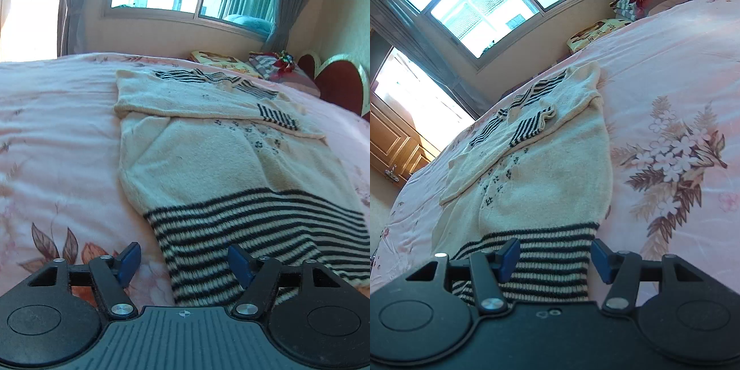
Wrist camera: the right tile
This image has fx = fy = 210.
depth at the sweater at column 550, row 182 ... 264 millimeters.
3D dist the spot at pixel column 493, row 300 to the wooden cabinet at column 382, row 136 ... 2654 millimeters.
the wooden cabinet at column 382, row 136 range from camera ... 1777 millimeters.
